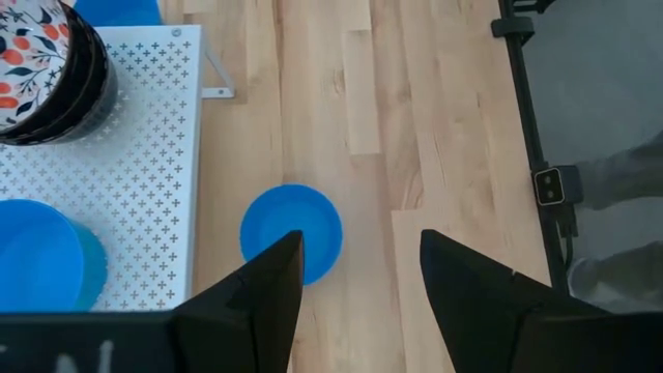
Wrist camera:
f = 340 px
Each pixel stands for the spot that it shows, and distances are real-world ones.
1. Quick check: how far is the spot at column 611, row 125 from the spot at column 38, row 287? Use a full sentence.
The distance from the spot at column 611, row 125 to the spot at column 38, row 287 is 170.4 centimetres.
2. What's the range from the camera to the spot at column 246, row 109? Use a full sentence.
The distance from the camera to the spot at column 246, row 109 is 47.1 centimetres.
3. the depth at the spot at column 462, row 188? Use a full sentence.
Along the camera's viewing axis, the spot at column 462, row 188 is 45.1 centimetres out.
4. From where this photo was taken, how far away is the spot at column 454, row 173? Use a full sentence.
The depth of the spot at column 454, row 173 is 45.5 centimetres.
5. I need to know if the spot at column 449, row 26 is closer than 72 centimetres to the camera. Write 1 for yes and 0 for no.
1
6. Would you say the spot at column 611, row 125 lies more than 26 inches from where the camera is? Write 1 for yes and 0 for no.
1
